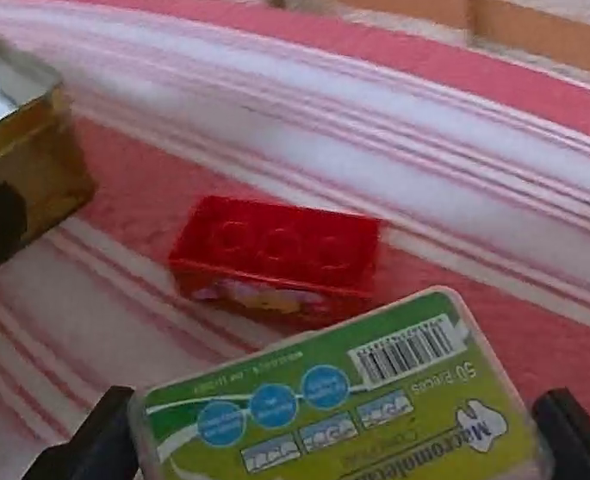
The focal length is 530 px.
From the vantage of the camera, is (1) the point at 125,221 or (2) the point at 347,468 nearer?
(2) the point at 347,468

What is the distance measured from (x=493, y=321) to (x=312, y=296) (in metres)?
0.059

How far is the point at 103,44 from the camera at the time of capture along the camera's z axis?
13.12 inches

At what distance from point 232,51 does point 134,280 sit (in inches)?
7.02

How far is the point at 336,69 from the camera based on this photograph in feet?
0.914

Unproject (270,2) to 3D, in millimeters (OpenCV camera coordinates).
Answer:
(-21, -177, 367)

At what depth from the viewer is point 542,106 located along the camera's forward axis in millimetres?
245

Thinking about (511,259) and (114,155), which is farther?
(114,155)

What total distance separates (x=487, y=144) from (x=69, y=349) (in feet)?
0.618

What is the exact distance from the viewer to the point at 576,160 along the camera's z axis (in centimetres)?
21.2

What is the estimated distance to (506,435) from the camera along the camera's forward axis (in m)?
0.092

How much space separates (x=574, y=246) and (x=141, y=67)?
0.254 m

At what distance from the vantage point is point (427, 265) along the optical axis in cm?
17.5

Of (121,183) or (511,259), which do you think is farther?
(121,183)

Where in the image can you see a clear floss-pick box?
(339, 470)

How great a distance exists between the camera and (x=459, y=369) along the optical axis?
102 mm

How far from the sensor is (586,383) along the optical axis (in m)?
0.137

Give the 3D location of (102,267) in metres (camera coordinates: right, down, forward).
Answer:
(-0.070, 0.010, 0.183)

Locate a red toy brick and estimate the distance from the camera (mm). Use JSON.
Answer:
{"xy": [280, 257], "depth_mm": 156}
